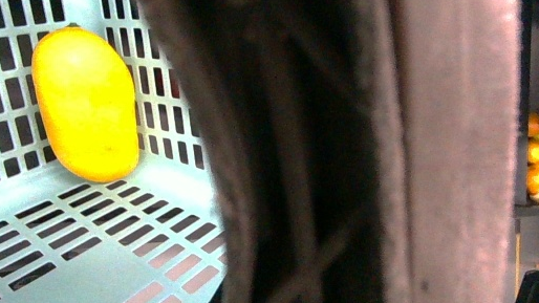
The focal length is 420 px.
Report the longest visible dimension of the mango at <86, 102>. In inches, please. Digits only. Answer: 4.3
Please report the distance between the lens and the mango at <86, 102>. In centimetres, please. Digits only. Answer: 26.9
